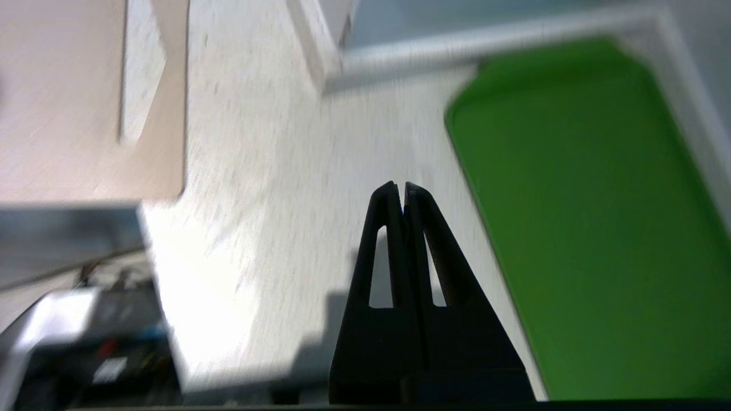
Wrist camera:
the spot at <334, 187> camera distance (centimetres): 34.0
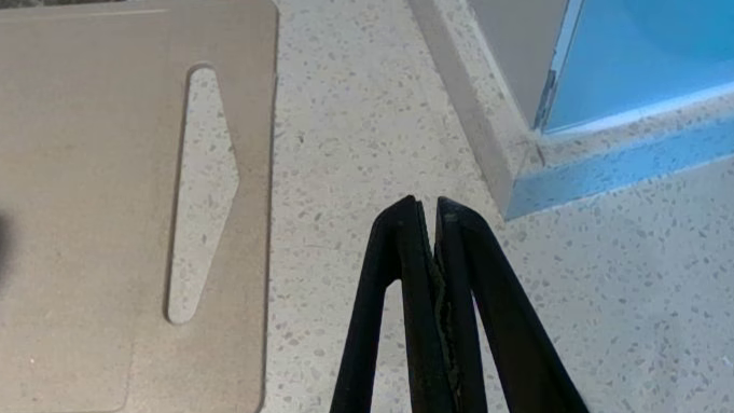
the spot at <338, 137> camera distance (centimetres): 38.8
